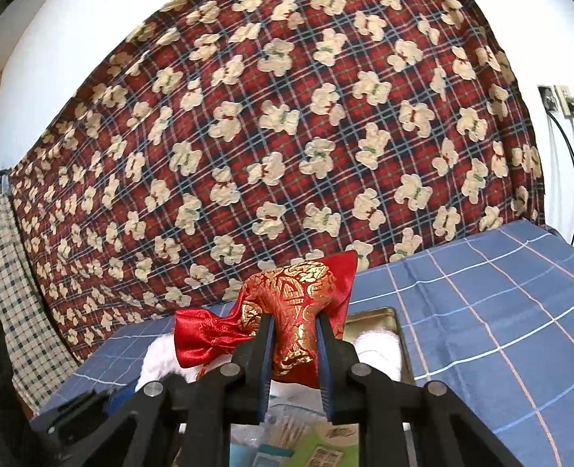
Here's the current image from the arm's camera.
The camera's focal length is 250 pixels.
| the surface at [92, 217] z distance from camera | 53 centimetres |
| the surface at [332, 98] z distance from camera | 40 centimetres |
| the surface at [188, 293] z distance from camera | 56 centimetres |
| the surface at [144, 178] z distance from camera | 48 centimetres |
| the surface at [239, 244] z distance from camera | 50 centimetres |
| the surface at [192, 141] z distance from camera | 44 centimetres |
